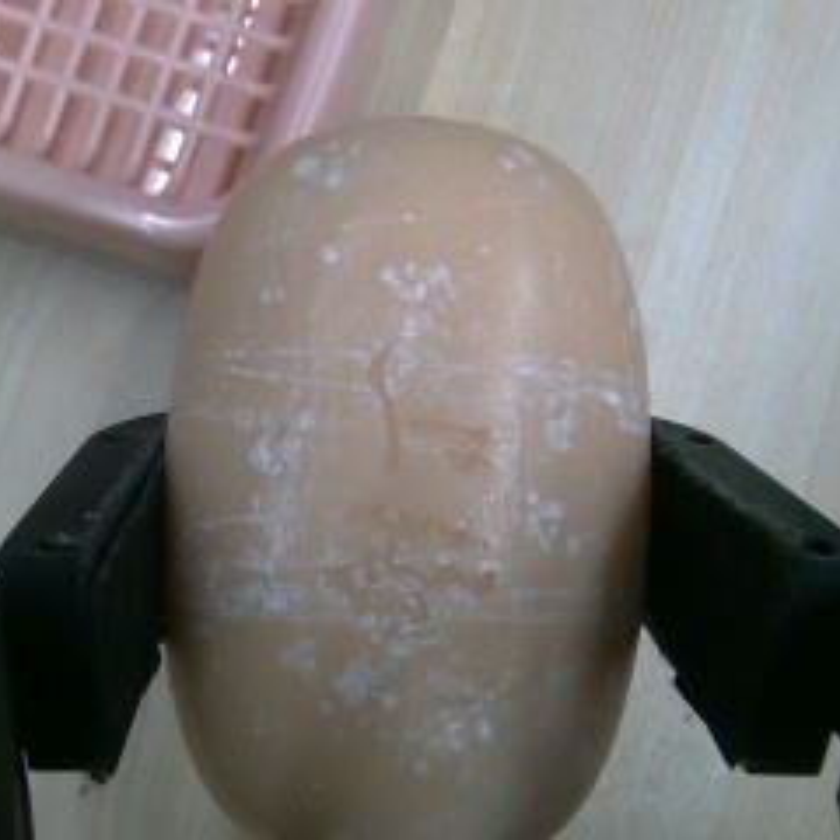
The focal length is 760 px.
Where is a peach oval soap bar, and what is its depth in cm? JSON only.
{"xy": [407, 446], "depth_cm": 7.2}
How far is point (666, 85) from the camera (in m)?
0.155
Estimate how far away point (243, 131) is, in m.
0.130
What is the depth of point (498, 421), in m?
0.073
